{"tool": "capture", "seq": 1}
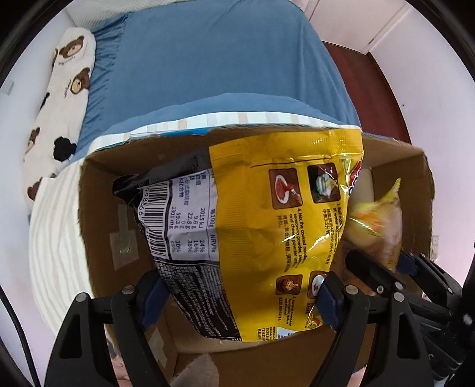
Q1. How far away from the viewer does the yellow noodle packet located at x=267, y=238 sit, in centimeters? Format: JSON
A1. {"result_cm": 7.4}

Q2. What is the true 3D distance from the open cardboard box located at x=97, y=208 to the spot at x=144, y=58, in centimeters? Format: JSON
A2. {"result_cm": 82.3}

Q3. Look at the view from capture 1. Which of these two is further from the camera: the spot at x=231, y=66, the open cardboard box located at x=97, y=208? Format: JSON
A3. {"result": "spot at x=231, y=66"}

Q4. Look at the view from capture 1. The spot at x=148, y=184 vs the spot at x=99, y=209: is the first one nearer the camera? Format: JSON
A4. {"result": true}

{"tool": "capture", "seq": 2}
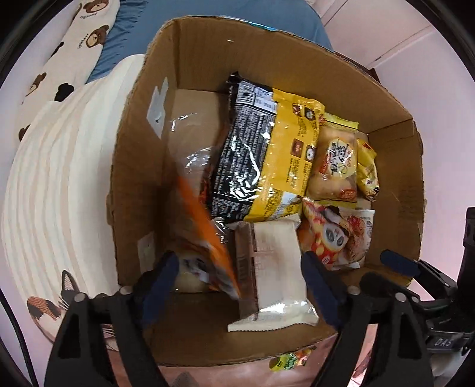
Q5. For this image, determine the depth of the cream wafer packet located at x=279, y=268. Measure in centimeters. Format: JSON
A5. {"result_cm": 13.5}

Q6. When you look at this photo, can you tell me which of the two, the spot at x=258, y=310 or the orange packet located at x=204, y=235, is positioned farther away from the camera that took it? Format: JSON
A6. {"result": "orange packet located at x=204, y=235"}

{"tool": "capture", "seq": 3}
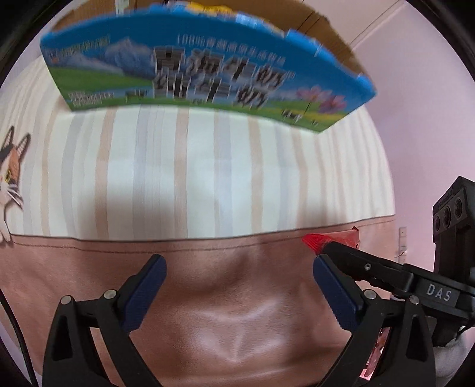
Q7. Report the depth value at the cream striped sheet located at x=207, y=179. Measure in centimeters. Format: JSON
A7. {"result_cm": 18.4}

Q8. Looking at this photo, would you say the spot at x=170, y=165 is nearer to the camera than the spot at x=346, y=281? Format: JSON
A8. {"result": false}

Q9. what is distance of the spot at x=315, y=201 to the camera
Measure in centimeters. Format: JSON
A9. {"result_cm": 22.2}

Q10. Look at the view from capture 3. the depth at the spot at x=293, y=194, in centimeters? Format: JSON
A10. {"result_cm": 21.3}

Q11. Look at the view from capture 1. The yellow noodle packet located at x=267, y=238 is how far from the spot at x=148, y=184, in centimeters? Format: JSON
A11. {"result_cm": 6.7}

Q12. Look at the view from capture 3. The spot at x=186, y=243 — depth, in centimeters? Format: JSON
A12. {"result_cm": 17.0}

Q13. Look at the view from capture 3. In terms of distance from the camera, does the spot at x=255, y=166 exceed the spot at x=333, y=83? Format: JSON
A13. {"result": true}

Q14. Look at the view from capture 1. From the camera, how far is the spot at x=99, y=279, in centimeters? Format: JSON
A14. {"result_cm": 9.8}

